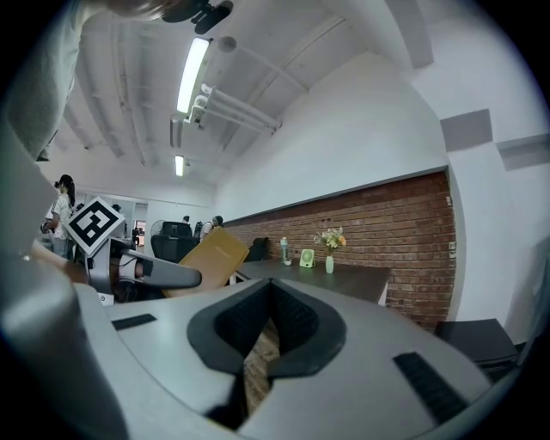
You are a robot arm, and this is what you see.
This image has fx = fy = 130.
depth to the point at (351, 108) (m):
0.97
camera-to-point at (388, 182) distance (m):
0.84
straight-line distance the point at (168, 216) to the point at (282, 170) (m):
4.54
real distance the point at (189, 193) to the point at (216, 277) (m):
5.36
